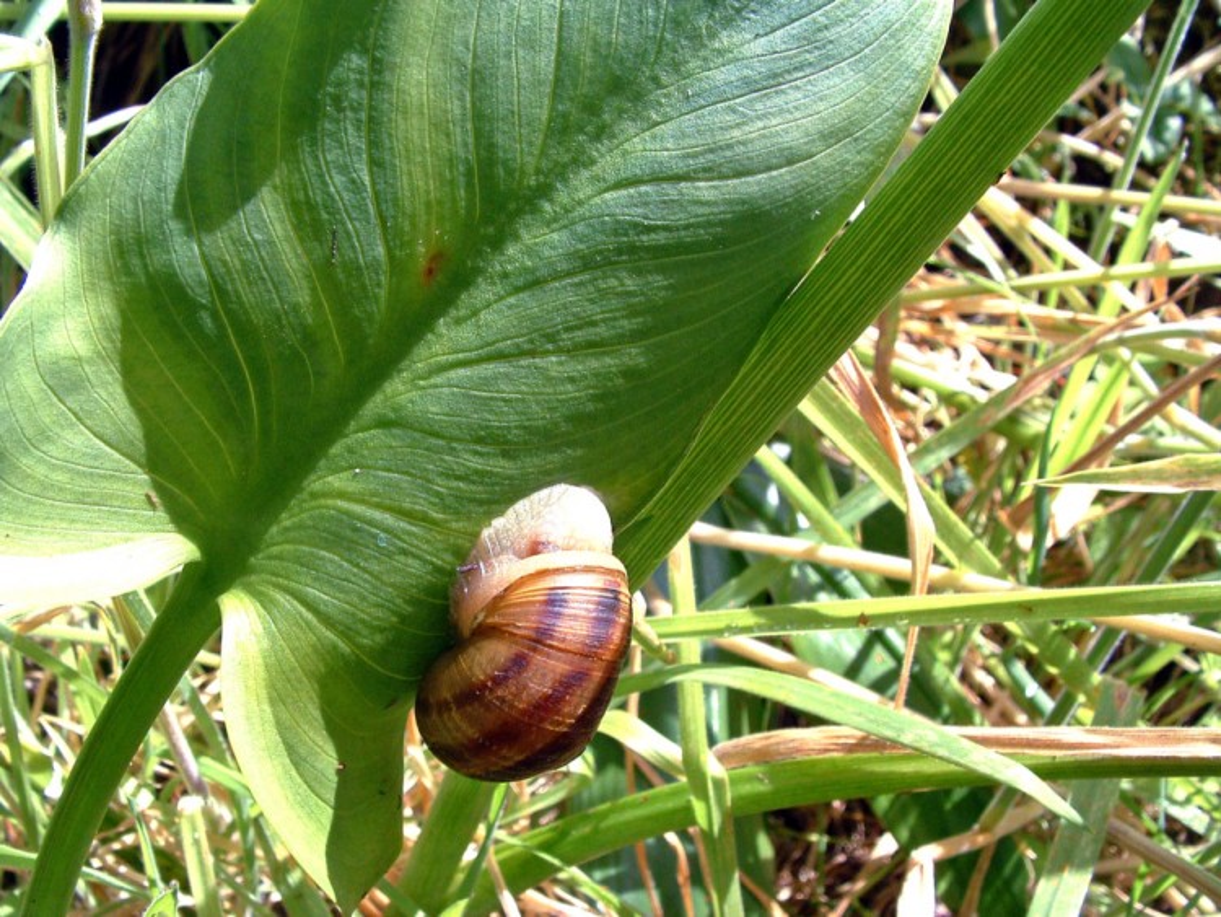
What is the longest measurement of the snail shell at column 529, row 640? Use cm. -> It's 4.2 cm long.
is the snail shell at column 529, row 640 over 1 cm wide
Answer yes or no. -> Yes
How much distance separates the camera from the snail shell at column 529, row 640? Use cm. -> 25.6 cm or so.
